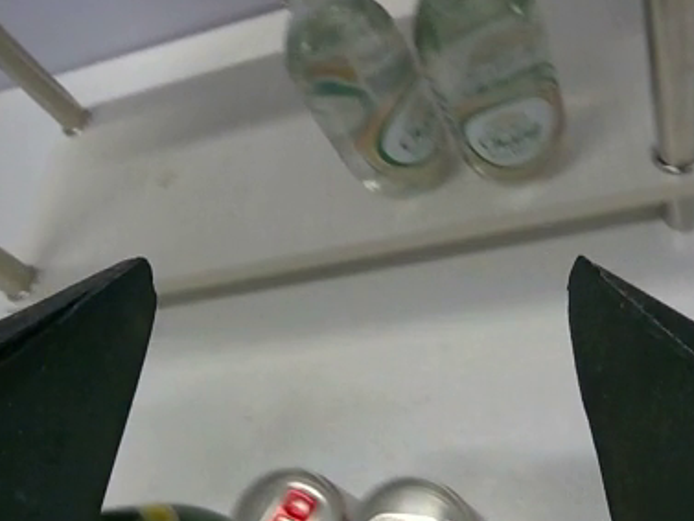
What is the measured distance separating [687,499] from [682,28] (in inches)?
10.57

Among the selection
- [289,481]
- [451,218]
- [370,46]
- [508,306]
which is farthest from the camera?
[508,306]

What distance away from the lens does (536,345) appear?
17.22 inches

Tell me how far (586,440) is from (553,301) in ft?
0.286

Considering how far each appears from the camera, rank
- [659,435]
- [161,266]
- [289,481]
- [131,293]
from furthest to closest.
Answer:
1. [161,266]
2. [289,481]
3. [131,293]
4. [659,435]

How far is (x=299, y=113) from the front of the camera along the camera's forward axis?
52.3 centimetres

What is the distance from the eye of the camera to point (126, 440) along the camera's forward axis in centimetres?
52.4

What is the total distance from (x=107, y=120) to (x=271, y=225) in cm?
22.4

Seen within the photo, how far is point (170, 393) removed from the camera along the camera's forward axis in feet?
1.739

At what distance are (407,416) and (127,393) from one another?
1.066ft

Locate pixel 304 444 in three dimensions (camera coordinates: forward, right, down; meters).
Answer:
(0.468, -0.026, 0.114)

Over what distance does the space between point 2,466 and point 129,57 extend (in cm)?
73.8

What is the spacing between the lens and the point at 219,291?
55.6 cm

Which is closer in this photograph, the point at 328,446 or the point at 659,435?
the point at 659,435

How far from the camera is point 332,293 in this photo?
51.6cm

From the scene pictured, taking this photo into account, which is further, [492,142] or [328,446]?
[328,446]

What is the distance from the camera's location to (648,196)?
0.390m

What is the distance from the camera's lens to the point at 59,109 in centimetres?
60.4

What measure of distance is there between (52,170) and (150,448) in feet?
0.821

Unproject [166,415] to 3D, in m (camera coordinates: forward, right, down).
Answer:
(0.520, -0.125, 0.106)

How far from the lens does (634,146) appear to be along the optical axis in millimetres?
399

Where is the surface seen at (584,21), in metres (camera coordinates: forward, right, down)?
(0.459, 0.158, -0.159)

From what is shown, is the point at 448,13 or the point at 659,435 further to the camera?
the point at 448,13
